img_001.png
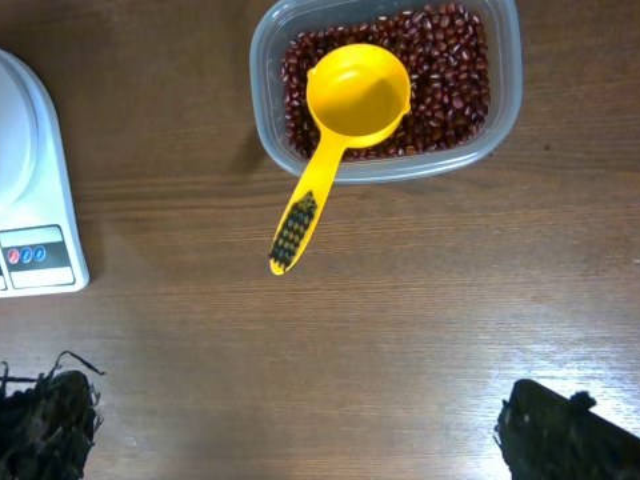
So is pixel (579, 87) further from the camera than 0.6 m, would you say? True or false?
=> false
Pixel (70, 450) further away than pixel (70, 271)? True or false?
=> false
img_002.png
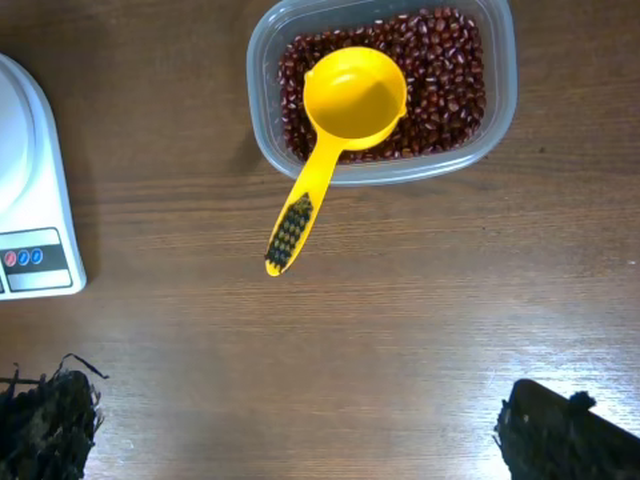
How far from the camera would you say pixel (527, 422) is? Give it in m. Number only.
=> 0.089
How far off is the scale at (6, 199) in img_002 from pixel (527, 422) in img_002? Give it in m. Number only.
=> 0.413
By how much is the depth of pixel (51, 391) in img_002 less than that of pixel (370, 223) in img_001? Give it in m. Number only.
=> 0.268
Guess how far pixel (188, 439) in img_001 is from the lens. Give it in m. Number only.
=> 0.398
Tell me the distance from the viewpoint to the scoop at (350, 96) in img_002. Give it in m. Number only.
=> 0.283
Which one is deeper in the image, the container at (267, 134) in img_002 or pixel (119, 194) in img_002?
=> pixel (119, 194) in img_002
